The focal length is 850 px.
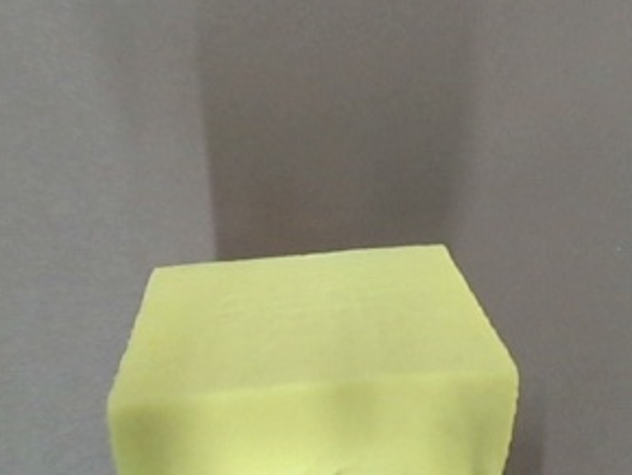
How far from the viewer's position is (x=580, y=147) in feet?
0.78

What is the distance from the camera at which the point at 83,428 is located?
244 mm

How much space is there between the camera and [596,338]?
0.26 metres

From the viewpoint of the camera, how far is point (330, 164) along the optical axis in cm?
23.1

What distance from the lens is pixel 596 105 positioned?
23.3 cm

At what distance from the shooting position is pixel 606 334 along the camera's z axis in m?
0.26

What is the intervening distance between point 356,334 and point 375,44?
0.10 m

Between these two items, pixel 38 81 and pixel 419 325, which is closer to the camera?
pixel 419 325

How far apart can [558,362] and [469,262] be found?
0.148 feet

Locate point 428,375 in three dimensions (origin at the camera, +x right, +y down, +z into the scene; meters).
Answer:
(0.017, 0.021, 0.127)

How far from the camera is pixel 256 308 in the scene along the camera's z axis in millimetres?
154

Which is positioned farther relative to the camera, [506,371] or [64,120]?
[64,120]

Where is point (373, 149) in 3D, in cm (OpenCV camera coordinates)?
(1.6, -2.4, 23.1)

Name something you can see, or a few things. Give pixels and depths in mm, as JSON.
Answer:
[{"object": "yellow block", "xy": [317, 428], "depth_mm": 127}]

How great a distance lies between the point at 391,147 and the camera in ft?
0.76

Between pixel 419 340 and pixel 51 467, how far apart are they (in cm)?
15.0

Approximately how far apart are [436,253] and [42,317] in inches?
4.55

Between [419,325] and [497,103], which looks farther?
[497,103]
